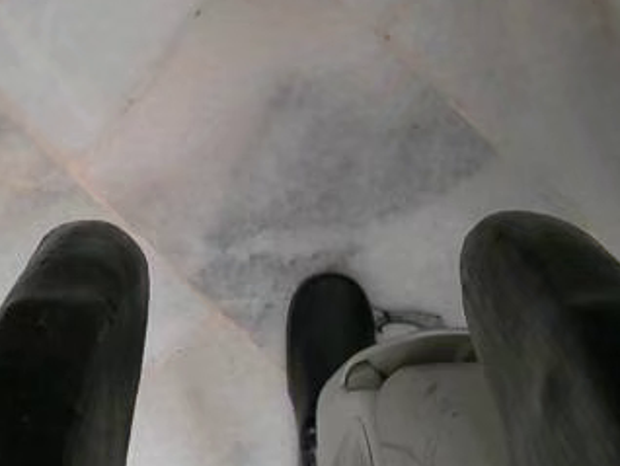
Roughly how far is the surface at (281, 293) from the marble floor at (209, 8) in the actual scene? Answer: 23.8 centimetres
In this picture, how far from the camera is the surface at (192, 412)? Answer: 65.0 centimetres
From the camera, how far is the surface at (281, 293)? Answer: 64.8 centimetres
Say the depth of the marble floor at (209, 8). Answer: 63.8 centimetres
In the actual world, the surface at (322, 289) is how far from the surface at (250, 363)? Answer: 8.6 centimetres
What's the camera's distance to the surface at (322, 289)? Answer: 63.7 centimetres
